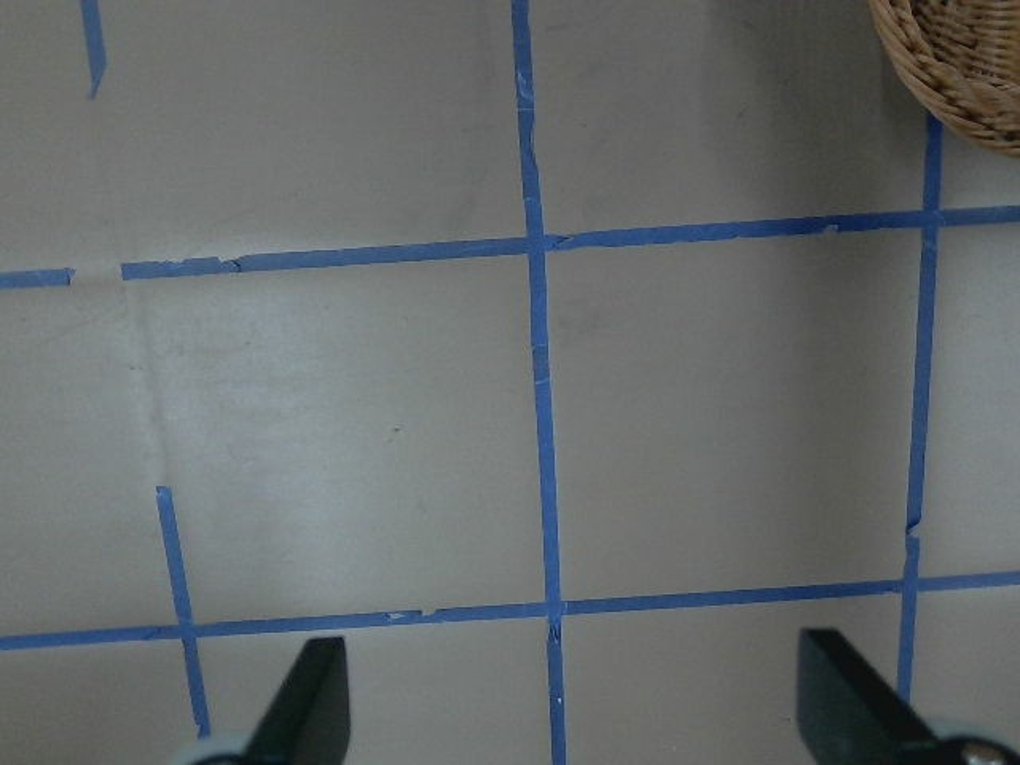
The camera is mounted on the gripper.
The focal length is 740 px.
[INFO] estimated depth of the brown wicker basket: 40.8 cm
